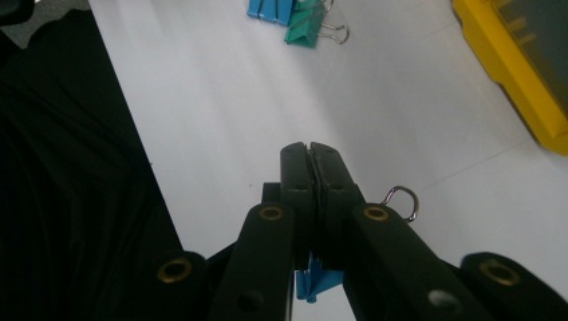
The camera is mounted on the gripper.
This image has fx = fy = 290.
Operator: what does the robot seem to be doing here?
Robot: picking up binder clips
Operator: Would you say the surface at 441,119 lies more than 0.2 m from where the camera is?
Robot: Yes
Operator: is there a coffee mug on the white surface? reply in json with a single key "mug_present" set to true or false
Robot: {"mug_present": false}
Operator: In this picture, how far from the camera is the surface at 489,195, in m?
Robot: 0.241 m
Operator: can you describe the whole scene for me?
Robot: a dark gripper with closed fingers reaches over a white surface, with a blue clip partly hidden beneath it. more clips, one blue and one green, sit near the top, and part of a yellow object with a dark middle shows at the upper right. black fabric fills the left side.
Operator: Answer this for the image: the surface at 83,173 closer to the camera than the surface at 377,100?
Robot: No
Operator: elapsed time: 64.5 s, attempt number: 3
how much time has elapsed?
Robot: 64.5 s
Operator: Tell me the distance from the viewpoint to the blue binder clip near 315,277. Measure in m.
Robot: 0.092 m
